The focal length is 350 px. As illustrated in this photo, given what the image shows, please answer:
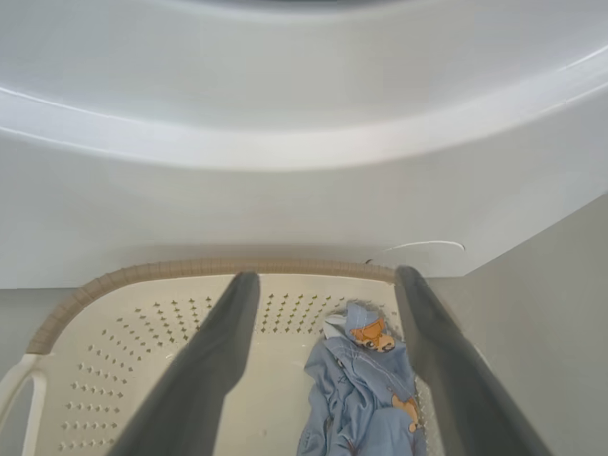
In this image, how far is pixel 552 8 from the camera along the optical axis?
144 millimetres

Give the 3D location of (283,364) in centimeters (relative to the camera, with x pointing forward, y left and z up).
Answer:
(36.0, 2.1, -14.1)

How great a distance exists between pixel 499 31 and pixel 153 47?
0.162 m

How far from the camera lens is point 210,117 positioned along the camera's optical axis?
19.8 centimetres

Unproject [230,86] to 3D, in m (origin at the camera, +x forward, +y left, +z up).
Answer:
(0.186, 0.038, 0.073)

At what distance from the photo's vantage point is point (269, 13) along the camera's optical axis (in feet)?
0.508

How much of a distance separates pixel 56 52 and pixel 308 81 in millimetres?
115

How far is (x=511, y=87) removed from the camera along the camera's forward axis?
0.559 ft

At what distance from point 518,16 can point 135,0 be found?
6.53 inches

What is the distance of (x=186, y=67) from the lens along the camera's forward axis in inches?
6.96

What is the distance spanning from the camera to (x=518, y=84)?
169mm

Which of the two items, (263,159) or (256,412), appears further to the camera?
(256,412)

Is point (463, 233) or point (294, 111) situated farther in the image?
point (463, 233)

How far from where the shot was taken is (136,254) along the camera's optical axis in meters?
0.302

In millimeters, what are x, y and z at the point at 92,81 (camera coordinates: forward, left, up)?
(177, 102, 71)

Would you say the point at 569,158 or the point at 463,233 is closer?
the point at 569,158

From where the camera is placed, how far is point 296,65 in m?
0.178

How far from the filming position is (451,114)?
0.602 feet

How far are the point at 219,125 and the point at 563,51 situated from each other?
0.179 m

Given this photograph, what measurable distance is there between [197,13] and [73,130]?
96 millimetres

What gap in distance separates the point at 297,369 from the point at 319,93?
275 millimetres

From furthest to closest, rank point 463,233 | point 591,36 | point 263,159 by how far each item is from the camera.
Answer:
point 463,233, point 263,159, point 591,36

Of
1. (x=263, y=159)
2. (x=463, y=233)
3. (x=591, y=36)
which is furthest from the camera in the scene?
(x=463, y=233)
